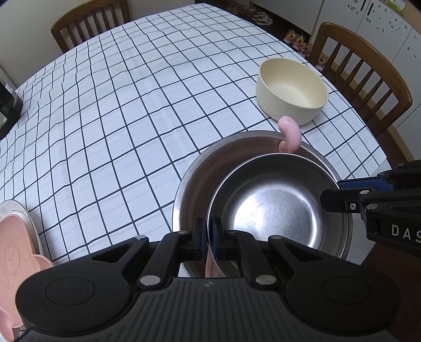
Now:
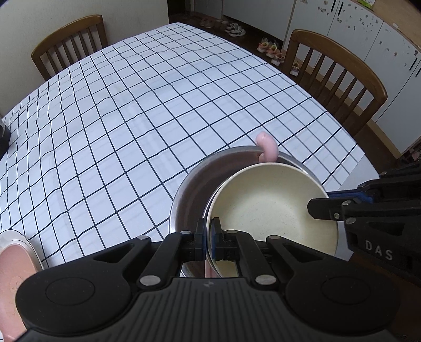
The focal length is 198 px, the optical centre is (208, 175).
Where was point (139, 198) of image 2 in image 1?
[145, 176]
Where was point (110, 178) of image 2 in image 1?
[118, 153]
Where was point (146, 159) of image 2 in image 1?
[158, 136]
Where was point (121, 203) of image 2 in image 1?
[127, 180]
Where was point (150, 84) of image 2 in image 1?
[170, 60]
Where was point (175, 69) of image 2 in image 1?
[198, 47]
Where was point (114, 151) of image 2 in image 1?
[125, 125]
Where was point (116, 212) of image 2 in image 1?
[120, 189]
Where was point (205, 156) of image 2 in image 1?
[221, 138]
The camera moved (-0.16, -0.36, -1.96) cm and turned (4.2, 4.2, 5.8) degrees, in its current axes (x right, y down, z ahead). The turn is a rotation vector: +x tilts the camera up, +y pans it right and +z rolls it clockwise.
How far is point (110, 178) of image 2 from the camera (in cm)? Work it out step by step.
Same point in image 1: (118, 153)
Lens distortion: too large to triangulate
Depth ≈ 26.8 cm
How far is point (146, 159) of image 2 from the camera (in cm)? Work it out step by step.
Same point in image 1: (158, 136)
Lens distortion: small
Corrected for the turn = (158, 136) rotated by (-4.2, -4.2, -5.8) degrees = (140, 156)
Shift in x = 140 − 146 = -6 px, too small to triangulate
Depth ≈ 28.3 cm
